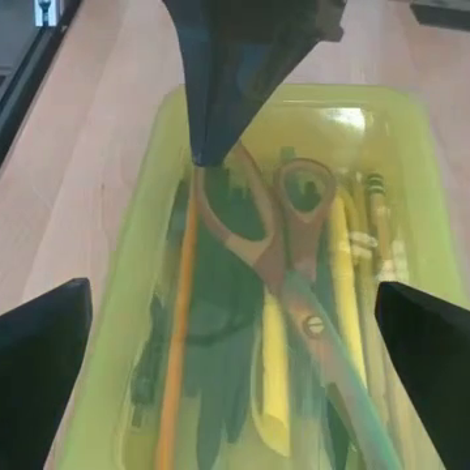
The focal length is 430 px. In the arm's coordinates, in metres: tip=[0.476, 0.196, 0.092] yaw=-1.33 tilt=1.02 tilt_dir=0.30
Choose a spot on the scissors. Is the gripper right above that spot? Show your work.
Scissors: pixel (287, 280)
Going straight down, the gripper lands at: (242, 408)
Offset right in the image: about 0.026 m
Offset up in the image: about 0.061 m
Image right, in the arm's axes = (cos(yaw), sin(yaw)) = (cos(-1.33), sin(-1.33)) = (0.238, -0.971)
Image up, in the arm's axes = (-sin(yaw), cos(yaw)) = (0.971, 0.238)
Move = offset right * image right + offset up * image up = 0.026 * (0.238, -0.971) + 0.061 * (0.971, 0.238) = (0.065, -0.011) m
Target = tip + move = (0.476, 0.196) + (0.065, -0.011) = (0.541, 0.185) m
Length of the move = sqrt(0.065^2 + (-0.011)^2) = 0.066 m
Lined up (within 0.02 m)? 0.066 >= 0.02, so no
